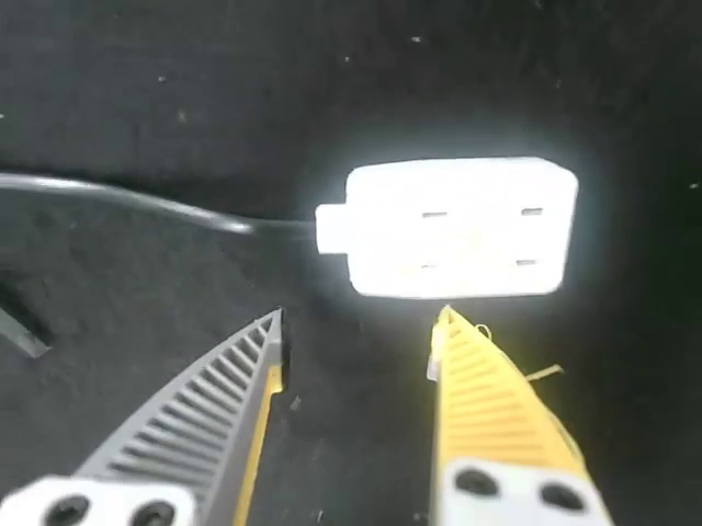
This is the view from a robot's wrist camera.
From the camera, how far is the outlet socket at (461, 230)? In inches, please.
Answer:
4.4
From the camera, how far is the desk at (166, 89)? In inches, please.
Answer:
4.7
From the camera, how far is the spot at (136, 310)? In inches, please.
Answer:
5.4
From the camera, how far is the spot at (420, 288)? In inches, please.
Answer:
4.6
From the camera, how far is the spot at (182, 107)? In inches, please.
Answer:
4.8
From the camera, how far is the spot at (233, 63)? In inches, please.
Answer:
4.7
